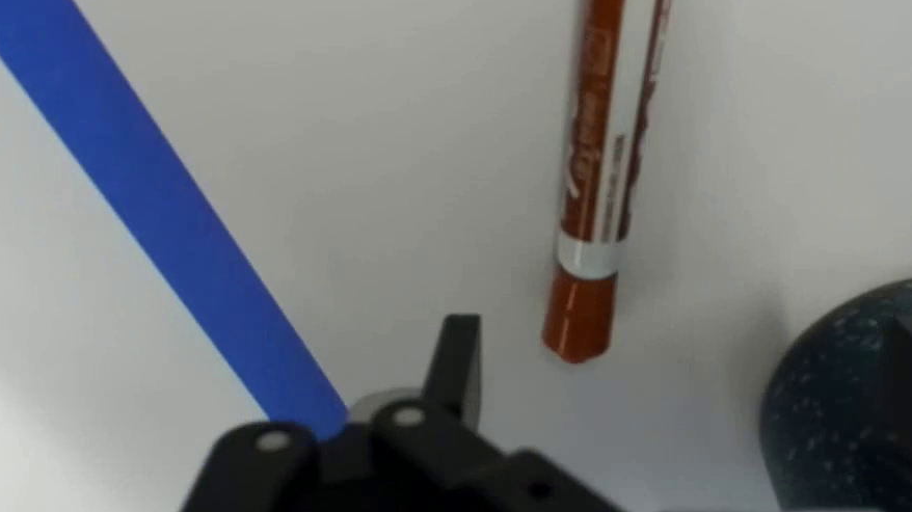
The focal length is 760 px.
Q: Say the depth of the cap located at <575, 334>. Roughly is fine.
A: 0.20 m
